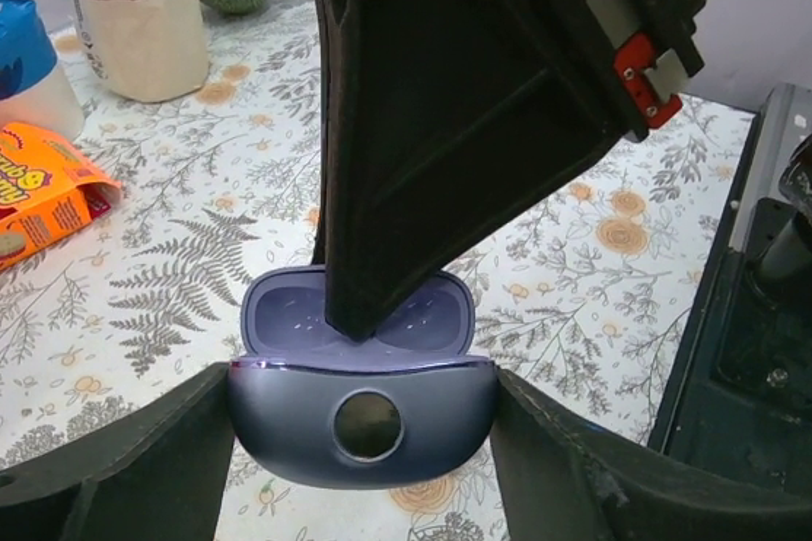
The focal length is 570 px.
hand lateral shift for the orange box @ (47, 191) (centimeters) = 23.9 left
the charging case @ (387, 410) L-R distance from jaws (centimeters) = 0.6 right
the orange box ahead of fingertips along the tool axis (centimeters) = 25.5
